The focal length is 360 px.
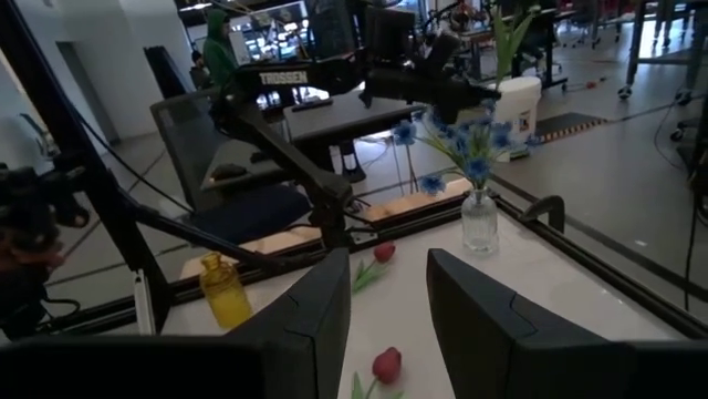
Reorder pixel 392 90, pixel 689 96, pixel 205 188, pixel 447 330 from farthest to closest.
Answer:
1. pixel 689 96
2. pixel 205 188
3. pixel 392 90
4. pixel 447 330

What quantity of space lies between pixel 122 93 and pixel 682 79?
698.7cm

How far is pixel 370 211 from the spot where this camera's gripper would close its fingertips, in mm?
775

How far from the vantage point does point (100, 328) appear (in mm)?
689

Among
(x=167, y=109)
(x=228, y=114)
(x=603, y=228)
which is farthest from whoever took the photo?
(x=603, y=228)

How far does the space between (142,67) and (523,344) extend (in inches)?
243.73

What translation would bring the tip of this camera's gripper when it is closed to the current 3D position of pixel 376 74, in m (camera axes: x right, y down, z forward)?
(0.020, -0.212, 0.440)

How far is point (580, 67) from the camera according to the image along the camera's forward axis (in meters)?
5.091

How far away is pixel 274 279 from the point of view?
727 mm

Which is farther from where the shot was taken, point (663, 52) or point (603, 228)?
point (663, 52)

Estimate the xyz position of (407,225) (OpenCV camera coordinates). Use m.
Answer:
(0.112, 0.052, 0.791)

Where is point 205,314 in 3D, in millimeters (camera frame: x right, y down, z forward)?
(-282, 209, 669)

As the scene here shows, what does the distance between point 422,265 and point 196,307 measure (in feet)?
1.444

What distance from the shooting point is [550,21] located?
166.36 inches

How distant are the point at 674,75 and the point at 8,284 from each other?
5579mm

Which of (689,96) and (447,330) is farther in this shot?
(689,96)

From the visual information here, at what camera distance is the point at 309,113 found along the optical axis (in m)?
1.455

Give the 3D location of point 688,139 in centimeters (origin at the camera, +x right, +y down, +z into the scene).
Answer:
(246.1, -46.4, 264.4)

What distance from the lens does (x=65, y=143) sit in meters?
0.551

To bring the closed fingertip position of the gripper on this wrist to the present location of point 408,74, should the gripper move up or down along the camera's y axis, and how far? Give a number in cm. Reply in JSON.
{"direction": "up", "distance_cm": 21.2}

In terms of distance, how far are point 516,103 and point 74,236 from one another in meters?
4.126

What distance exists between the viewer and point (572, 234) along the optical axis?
201.9cm

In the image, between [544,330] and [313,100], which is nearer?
[544,330]

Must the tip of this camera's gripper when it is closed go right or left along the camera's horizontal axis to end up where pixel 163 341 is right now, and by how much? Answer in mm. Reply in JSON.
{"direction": "left", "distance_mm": 30}

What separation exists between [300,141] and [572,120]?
3.432m

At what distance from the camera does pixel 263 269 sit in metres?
0.734

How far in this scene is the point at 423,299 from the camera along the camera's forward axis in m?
0.594
